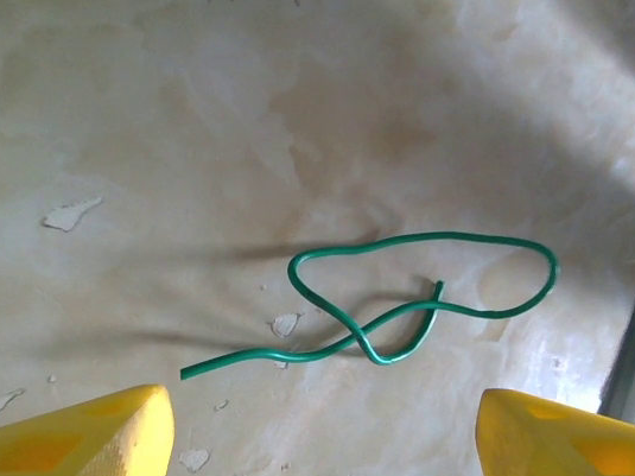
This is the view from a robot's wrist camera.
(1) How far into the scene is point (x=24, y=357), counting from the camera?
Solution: Roughly 4.8 inches.
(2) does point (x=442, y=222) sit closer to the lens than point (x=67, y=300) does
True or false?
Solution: false
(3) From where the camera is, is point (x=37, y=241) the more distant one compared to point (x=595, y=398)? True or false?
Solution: false
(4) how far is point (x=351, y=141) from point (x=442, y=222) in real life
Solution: Roughly 1.9 inches in a straight line.
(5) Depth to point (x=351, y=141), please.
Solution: 6.9 inches, roughly.
